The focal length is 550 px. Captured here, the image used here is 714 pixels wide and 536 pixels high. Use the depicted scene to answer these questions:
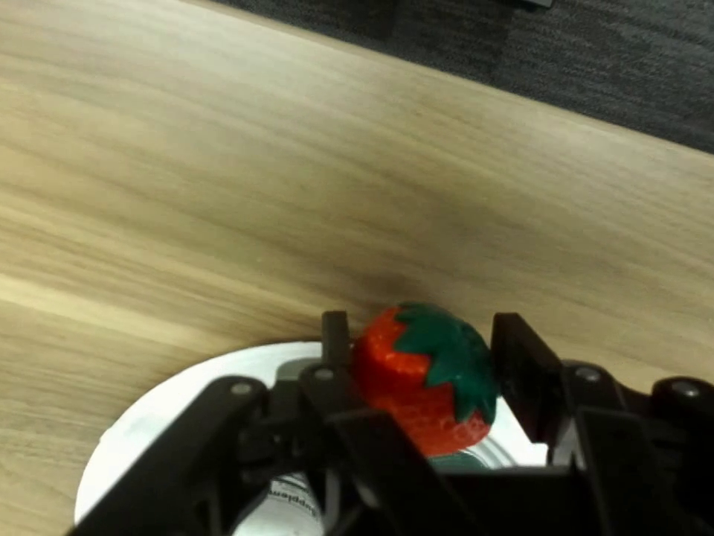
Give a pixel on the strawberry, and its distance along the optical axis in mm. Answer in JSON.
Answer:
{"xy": [425, 383], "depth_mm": 146}

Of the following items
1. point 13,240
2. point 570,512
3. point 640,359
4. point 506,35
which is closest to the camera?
point 570,512

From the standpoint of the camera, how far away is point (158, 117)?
192 mm

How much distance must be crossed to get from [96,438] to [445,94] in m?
0.203

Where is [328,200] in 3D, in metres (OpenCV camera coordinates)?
(-0.011, -0.025, 0.203)

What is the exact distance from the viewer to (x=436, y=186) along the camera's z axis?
20.3 cm

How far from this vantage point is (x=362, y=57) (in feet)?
0.616

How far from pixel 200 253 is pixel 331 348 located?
0.092m

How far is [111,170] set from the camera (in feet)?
0.647

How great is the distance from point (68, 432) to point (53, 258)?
0.266ft

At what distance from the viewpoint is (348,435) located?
95 mm

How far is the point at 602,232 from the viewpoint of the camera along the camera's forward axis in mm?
210

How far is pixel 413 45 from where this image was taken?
120.9 centimetres

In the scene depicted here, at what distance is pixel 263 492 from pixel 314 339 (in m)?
0.105

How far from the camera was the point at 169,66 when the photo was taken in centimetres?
18.7

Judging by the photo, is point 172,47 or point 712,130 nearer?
point 172,47

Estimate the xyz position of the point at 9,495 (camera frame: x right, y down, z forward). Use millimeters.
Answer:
(-161, 106, 243)

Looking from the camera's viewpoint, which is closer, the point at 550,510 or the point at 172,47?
the point at 550,510
